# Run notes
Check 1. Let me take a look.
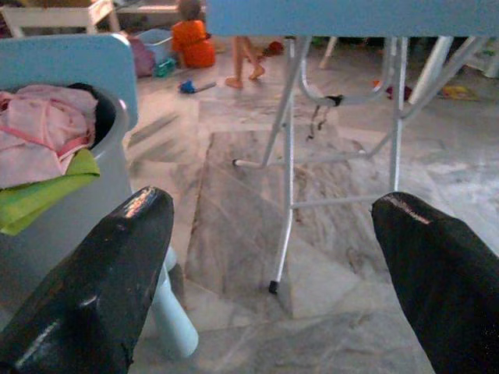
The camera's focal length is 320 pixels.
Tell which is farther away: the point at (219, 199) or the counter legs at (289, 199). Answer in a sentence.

The point at (219, 199) is farther.

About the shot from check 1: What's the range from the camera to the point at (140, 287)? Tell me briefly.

2.9 in, roughly.

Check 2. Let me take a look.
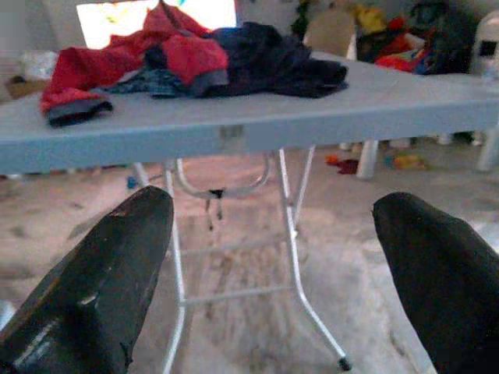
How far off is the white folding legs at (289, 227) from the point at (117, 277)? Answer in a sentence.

My estimate is 32.0 in.

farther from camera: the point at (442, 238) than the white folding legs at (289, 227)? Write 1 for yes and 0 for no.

0

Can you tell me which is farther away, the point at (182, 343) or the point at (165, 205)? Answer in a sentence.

The point at (182, 343) is further away.

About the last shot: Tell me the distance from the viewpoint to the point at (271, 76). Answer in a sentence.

The depth is 17.9 in.

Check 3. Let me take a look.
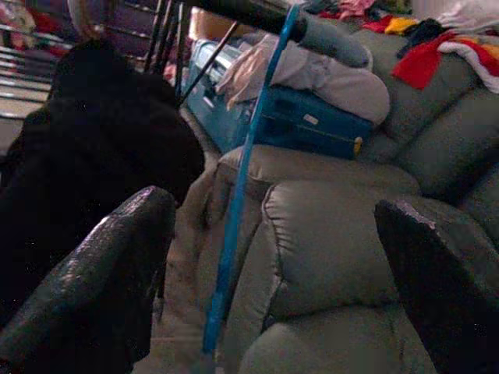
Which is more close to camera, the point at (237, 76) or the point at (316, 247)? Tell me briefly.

The point at (316, 247).

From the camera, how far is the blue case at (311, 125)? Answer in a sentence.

Its depth is about 32.4 in.

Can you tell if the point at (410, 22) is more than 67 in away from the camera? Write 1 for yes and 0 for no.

0

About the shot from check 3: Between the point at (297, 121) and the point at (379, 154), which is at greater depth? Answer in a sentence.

I'd go with the point at (379, 154).

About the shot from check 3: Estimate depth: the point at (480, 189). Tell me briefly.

Depth: 33.7 in.

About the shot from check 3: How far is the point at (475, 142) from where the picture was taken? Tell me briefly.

33.3 in or so.

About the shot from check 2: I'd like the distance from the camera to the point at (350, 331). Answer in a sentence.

I'd say 35.3 in.

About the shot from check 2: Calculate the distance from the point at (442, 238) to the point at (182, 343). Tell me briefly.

~38.1 in

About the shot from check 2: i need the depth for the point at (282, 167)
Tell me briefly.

Roughly 33.2 in.

